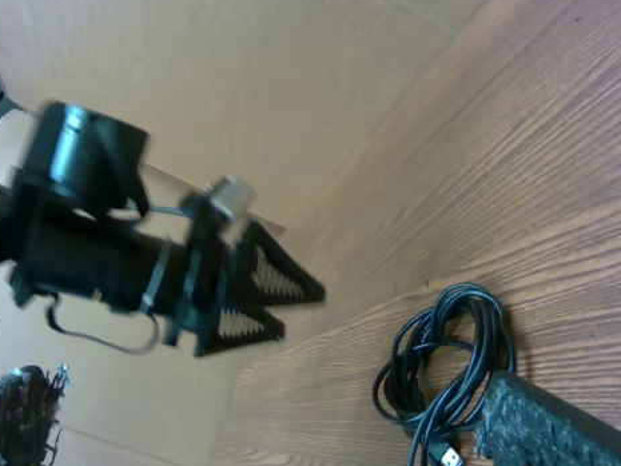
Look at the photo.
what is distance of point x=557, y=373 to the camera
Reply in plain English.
Point x=557, y=373 has a depth from the camera of 10.2 inches.
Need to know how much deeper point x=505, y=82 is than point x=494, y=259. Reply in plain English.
Point x=505, y=82 sits deeper in the scene than point x=494, y=259, by 3.4 inches.
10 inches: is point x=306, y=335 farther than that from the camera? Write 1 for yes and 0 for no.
1
